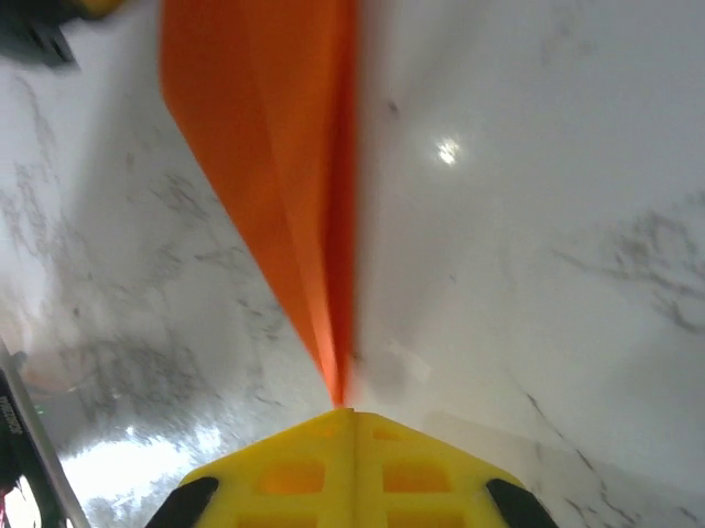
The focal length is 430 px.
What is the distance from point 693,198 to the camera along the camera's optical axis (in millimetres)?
66

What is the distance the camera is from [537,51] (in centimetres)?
7.9

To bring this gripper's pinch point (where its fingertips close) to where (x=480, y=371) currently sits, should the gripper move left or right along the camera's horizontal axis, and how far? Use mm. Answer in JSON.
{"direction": "right", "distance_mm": 26}

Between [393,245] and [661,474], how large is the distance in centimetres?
6.5

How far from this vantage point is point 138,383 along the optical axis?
195mm

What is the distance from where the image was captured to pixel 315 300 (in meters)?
0.113

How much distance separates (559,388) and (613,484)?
0.018m

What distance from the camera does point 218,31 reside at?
0.132 m

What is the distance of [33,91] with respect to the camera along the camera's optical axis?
0.262 metres

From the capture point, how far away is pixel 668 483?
71mm

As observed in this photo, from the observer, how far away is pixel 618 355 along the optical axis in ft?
0.243

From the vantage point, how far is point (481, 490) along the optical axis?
0.061 meters

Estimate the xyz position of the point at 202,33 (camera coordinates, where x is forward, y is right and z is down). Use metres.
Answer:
(0.138, -0.048, -0.075)

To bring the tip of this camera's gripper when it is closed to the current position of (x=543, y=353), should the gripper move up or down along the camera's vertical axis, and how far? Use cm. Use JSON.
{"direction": "up", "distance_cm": 2.0}

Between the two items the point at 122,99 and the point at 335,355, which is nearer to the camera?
the point at 335,355

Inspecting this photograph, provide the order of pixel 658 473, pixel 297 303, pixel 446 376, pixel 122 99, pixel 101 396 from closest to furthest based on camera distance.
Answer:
pixel 658 473 < pixel 446 376 < pixel 297 303 < pixel 122 99 < pixel 101 396

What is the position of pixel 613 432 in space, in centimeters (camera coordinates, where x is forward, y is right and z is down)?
(7.5, 4.6, 2.9)

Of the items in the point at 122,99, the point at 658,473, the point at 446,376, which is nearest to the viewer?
the point at 658,473

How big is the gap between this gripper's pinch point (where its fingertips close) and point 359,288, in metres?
0.035

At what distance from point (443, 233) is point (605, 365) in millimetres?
39

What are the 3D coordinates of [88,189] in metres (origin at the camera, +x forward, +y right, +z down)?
(0.218, -0.134, -0.040)

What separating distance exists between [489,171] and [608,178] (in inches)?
0.84

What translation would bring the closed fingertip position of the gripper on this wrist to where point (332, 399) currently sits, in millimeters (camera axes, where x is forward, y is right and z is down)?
(22, -6, -1)

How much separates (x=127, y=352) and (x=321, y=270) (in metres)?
0.138

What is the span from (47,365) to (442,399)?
0.287m

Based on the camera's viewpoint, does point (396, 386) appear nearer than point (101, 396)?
Yes
